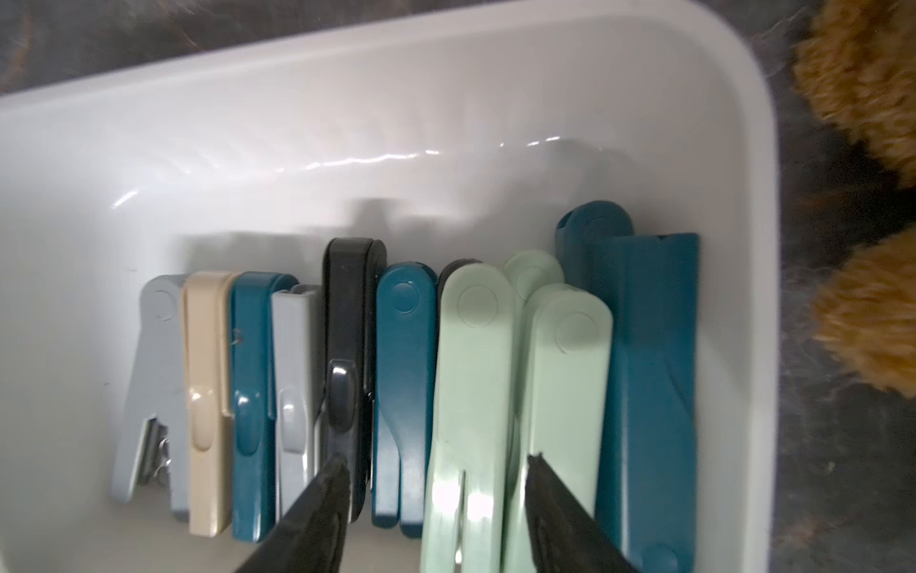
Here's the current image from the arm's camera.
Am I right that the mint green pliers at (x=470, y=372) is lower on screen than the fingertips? No.
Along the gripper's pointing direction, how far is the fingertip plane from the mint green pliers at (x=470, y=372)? Ignoring sideways offset, the mint green pliers at (x=470, y=372) are ahead of the fingertips along the gripper's pointing direction by 0.045 m.
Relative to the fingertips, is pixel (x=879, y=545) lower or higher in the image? In the image, pixel (x=879, y=545) appears lower than the fingertips.
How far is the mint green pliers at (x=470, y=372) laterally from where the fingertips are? To line the gripper up with the mint green pliers at (x=470, y=372), it needs to move 0.011 m right.
